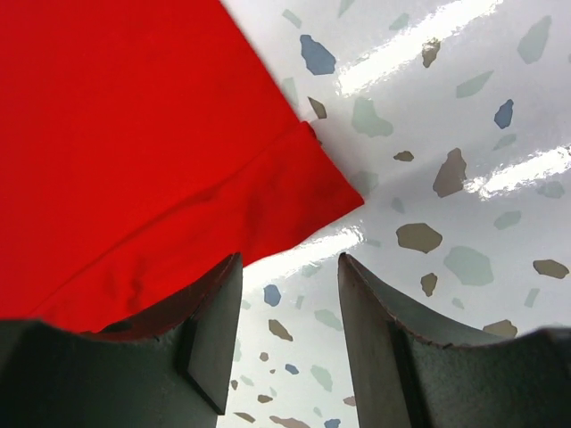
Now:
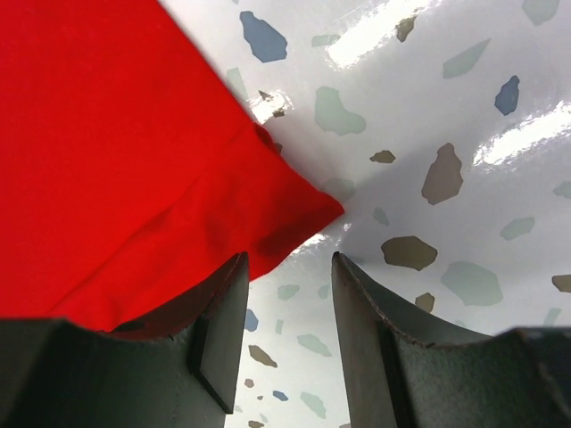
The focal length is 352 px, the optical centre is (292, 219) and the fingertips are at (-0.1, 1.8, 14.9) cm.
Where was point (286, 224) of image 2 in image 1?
[317, 207]
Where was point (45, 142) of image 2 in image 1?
[110, 127]
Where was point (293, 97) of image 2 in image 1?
[335, 104]
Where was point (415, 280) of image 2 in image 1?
[422, 261]
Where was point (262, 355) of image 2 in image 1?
[280, 329]
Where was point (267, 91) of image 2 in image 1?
[315, 97]
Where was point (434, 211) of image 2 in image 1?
[442, 203]
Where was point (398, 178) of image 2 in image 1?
[414, 174]
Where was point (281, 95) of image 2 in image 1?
[326, 102]
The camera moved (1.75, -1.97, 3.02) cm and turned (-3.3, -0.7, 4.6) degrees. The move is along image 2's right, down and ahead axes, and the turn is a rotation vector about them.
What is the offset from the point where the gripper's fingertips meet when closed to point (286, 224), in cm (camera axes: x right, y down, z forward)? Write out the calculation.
Same point in image 1: (317, 207)
Lens distortion: small
Without the rotation = (317, 207) rotated by (3.3, 0.7, -4.6) degrees = (320, 184)
Shift in y = 184 − 224 = -40 px
Pixels from centre = 184 − 219 = -35 px
Depth = (focal length × move down − pixels from centre × move ahead) ÷ shift = (352 × (-1.97) − (-35) × 3.02) ÷ (-40) = (-693.44 − (-105.7)) ÷ (-40) = -587.74 ÷ (-40) = 14.7 cm
Right of the camera = (x − centre x) × depth ÷ focal length = (286 − 292) × 14.7 ÷ 352 = -0.3 cm
Down from the camera = (y − centre y) × depth ÷ focal length = (224 − 219) × 14.7 ÷ 352 = 0.2 cm
Offset = (right, down, depth) − fingertips = (-0.3, 0.2, 14.7) − (-0.1, 1.8, 14.9) = (-0.2, -1.6, -0.2) cm
Is that point where the fingertips would close? maybe
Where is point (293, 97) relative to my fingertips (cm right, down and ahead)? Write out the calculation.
Same point in image 1: (335, 104)
Lens distortion: small
Without the rotation = (335, 104) rotated by (3.3, 0.7, -4.6) degrees = (330, 78)
Shift in x = 330 − 293 = 37 px
Pixels from centre = 330 − 292 = 38 px
Depth = (focal length × move right − pixels from centre × move ahead) ÷ shift = (352 × 1.75 − 38 × 3.02) ÷ 37 = (616 − 114.76) ÷ 37 = 501.24 ÷ 37 = 13.5 cm
Right of the camera = (x − centre x) × depth ÷ focal length = (293 − 292) × 13.5 ÷ 352 = 0.0 cm
Down from the camera = (y − centre y) × depth ÷ focal length = (97 − 219) × 13.5 ÷ 352 = -4.7 cm
Offset = (right, down, depth) − fingertips = (0.0, -4.7, 13.5) − (-0.1, 1.8, 14.9) = (0.1, -6.5, -1.4) cm
Is that point where the fingertips would close? no
